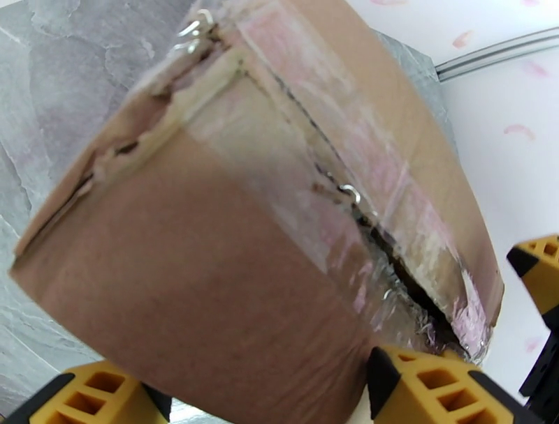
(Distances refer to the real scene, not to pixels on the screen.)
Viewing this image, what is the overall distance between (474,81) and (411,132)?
1.904ft

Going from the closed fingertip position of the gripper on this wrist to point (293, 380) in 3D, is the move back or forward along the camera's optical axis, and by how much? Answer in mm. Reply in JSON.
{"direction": "back", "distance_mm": 18}

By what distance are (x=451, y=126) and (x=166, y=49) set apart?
51.7cm

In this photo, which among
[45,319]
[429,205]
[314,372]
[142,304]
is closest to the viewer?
[142,304]

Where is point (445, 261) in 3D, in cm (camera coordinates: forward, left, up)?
(10.8, -7.4, -1.8)

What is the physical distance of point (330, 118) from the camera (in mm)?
79

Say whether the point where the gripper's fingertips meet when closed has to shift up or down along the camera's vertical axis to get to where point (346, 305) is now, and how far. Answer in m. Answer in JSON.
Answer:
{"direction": "up", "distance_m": 0.022}

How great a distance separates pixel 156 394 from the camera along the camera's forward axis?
0.072 meters

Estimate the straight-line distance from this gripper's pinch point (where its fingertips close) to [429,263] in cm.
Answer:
6.7

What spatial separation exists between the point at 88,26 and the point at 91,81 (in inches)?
2.45

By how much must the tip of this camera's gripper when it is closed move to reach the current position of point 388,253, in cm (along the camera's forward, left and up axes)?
(0.3, -3.7, 3.7)

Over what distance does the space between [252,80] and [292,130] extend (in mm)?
17

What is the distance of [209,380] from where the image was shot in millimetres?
61

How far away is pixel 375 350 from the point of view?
8.5 cm

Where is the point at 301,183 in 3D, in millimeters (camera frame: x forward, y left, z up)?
(75, -7, 9)

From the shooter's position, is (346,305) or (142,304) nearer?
(142,304)

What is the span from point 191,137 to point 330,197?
40 millimetres

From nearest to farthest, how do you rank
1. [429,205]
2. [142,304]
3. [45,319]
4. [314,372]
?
[142,304], [314,372], [429,205], [45,319]

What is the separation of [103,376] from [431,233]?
0.125 meters

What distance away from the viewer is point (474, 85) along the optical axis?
1.500ft

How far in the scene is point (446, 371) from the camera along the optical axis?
0.210ft

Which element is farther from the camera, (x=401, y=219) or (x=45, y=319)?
(x=45, y=319)

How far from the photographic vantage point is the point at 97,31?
17.5cm

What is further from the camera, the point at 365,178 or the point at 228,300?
the point at 365,178

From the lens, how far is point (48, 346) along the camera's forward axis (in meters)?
0.150

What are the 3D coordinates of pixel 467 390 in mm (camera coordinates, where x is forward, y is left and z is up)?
(52, -51, -45)

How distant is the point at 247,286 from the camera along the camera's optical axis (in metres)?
0.067
